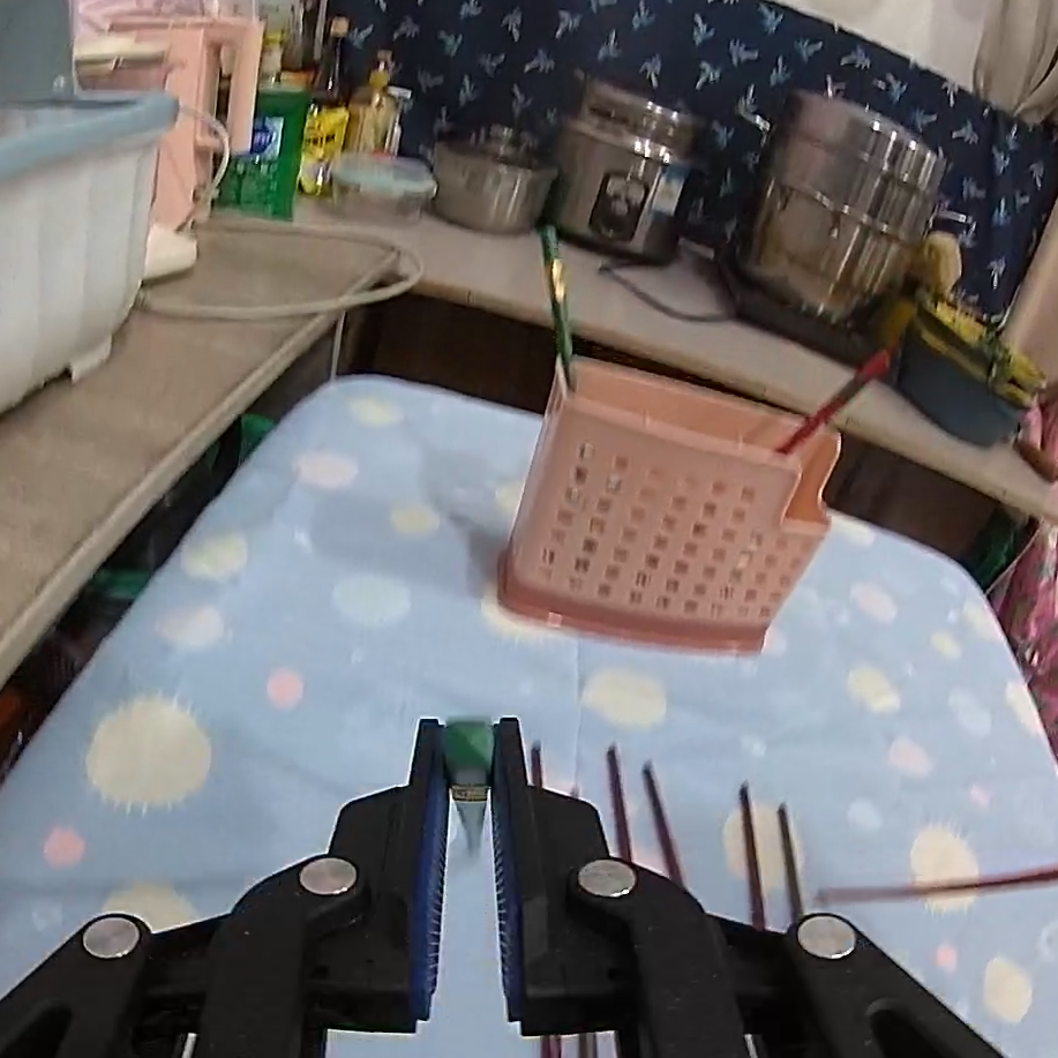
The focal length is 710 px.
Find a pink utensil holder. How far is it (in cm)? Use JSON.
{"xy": [668, 520], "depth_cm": 38.5}
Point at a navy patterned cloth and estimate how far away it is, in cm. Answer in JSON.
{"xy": [488, 21], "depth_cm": 101.9}
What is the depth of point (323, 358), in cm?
79.5
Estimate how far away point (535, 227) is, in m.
1.037
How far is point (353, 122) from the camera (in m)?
1.003
